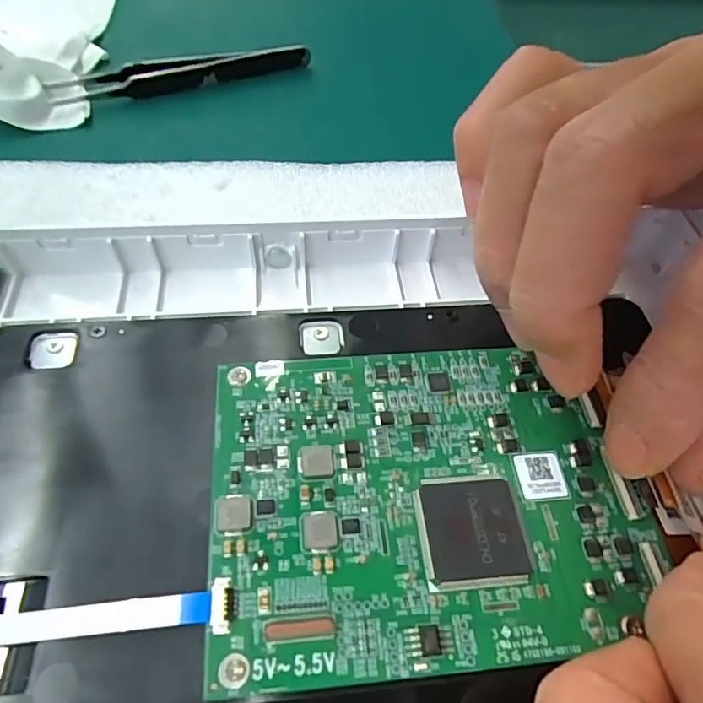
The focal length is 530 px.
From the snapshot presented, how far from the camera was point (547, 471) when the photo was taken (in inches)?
4.73

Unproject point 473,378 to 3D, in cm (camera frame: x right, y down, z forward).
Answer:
(3.0, 0.7, 13.2)

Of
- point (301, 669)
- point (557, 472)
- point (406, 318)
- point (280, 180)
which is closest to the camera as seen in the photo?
point (301, 669)

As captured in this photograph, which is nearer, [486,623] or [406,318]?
[486,623]

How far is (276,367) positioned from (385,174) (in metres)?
0.100

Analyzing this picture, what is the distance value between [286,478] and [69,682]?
53 millimetres

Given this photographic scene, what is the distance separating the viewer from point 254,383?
12.8 centimetres

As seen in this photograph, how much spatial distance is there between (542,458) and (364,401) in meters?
0.043

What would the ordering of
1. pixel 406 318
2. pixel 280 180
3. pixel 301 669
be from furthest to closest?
1. pixel 280 180
2. pixel 406 318
3. pixel 301 669

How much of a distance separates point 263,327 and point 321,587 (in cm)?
6.9

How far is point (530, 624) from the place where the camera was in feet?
0.337

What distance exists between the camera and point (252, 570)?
0.104 m

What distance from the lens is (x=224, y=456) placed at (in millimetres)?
117

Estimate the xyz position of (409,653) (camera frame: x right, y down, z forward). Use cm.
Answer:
(1.1, 5.6, 9.8)

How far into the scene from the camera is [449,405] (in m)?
0.128

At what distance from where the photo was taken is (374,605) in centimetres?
10.3

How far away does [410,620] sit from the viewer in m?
0.101

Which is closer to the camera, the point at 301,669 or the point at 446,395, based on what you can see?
the point at 301,669

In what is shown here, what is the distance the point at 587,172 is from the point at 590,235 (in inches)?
0.41

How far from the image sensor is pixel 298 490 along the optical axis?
114 mm

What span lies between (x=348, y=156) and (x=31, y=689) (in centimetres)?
59.6

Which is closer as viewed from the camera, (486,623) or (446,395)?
(486,623)

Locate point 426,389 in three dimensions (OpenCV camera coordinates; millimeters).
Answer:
(18, 9, 130)
